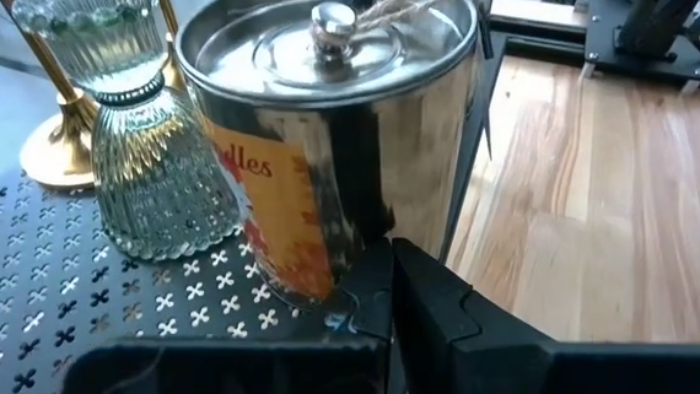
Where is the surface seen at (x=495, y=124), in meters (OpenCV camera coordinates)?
(0.157, -0.078, 0.426)

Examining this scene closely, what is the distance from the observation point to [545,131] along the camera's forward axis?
0.415 metres

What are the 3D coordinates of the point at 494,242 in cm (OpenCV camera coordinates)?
(11.8, 3.7, 32.4)

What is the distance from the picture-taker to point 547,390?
0.036 meters

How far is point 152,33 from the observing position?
0.129 metres

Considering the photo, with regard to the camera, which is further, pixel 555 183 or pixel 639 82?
pixel 639 82

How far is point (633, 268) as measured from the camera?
302 mm

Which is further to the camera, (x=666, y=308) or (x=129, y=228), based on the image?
(x=666, y=308)

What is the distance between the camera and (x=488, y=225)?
0.336m

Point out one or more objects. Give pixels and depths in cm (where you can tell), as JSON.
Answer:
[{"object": "wooden tabletop", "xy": [608, 204], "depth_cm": 34.5}, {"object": "brass candlestick holder", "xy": [58, 155], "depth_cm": 19.0}, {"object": "ribbed clear glass holder", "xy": [143, 142]}, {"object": "black perforated stand", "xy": [32, 302], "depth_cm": 14.9}, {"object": "lidded metal candle tin", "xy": [326, 130]}]

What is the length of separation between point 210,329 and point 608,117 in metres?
0.460

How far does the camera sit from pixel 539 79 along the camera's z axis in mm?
484

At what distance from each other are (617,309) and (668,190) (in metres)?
0.150

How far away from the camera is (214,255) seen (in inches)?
6.30

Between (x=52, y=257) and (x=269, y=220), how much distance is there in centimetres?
11.1

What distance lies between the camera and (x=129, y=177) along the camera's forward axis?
0.150m

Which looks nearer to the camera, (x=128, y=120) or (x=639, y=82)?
(x=128, y=120)

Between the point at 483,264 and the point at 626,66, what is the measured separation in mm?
335
